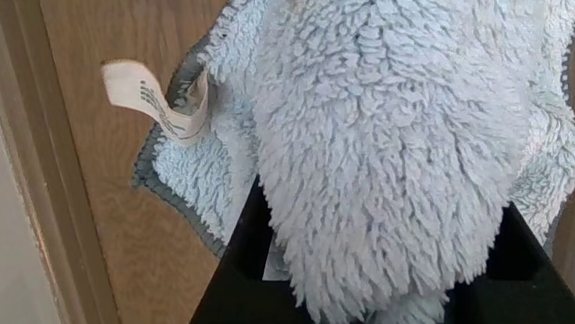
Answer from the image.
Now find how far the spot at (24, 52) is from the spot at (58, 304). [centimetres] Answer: 24.1 centimetres.
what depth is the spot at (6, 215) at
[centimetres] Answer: 44.3 centimetres.
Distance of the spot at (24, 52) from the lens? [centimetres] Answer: 43.8 centimetres.
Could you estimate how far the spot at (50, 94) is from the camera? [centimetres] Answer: 47.2 centimetres.
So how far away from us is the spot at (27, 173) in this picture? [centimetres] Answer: 45.5 centimetres.
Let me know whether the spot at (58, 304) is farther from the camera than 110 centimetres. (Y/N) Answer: N.
